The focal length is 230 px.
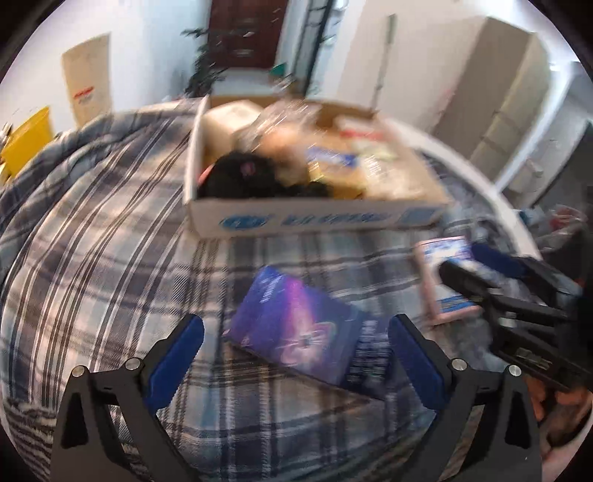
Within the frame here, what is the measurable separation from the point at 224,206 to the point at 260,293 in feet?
0.190

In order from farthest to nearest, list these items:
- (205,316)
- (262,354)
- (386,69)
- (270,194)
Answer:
(386,69) → (270,194) → (205,316) → (262,354)

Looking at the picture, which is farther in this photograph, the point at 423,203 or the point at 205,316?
the point at 423,203

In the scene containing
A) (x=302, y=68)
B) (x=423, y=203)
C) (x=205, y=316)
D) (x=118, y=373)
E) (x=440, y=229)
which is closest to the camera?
(x=118, y=373)

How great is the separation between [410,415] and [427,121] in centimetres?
195.6

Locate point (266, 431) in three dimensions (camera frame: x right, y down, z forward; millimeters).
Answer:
(-16, 100, 96)

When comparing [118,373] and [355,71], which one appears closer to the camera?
[118,373]

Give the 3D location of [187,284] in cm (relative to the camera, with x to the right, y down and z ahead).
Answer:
(-7.1, 2.2, 13.5)

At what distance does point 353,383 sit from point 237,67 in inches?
162.94

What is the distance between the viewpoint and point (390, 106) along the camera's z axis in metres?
1.251

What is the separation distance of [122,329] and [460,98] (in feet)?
6.773

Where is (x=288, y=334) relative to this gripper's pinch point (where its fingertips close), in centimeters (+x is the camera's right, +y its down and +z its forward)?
(-0.4, 0.9, -1.8)

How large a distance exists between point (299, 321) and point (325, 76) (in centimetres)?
173.0

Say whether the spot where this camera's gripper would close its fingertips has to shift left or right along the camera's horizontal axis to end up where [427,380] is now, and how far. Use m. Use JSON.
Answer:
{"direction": "right", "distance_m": 0.050}

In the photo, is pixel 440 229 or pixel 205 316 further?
pixel 440 229

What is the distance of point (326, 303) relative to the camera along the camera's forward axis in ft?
0.414

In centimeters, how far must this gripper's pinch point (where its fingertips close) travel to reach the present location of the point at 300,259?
4.5

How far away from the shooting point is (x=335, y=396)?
0.375ft

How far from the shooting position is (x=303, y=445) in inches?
3.69

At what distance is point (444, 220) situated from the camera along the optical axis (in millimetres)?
210

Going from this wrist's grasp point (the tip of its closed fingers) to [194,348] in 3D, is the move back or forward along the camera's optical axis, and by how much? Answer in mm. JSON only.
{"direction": "back", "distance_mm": 38}

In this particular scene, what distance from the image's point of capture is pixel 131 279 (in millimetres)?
128

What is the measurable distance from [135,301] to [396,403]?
18.6 cm

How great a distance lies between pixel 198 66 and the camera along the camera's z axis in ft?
4.863

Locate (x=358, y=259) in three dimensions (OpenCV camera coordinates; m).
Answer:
(0.049, 0.007, 0.175)

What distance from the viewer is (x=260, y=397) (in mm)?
107

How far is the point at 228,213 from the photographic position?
0.141 meters
